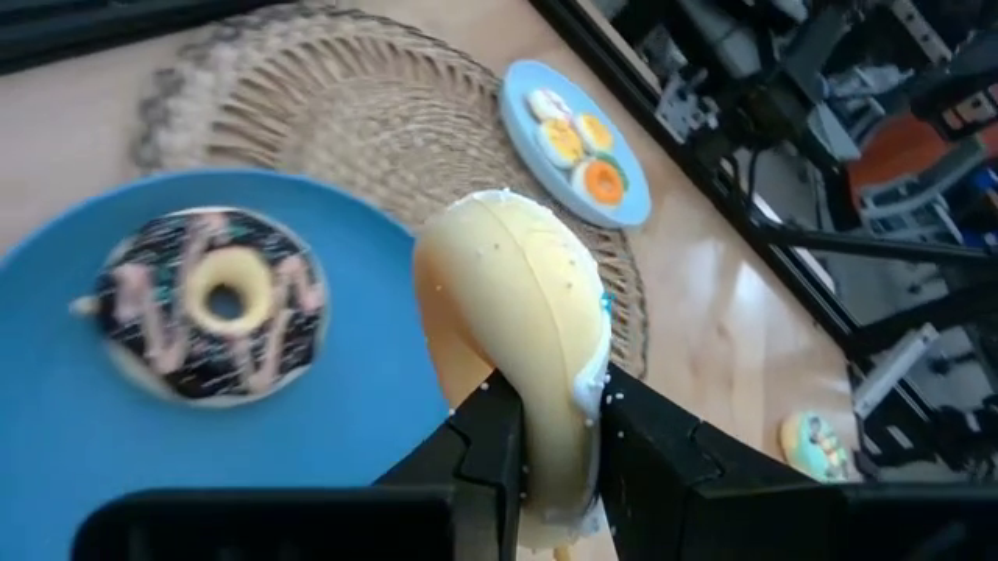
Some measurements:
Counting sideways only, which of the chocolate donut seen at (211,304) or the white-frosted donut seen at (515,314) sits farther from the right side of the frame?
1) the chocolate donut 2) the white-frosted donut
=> 1
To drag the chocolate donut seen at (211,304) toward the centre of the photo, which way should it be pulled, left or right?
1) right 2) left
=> 1
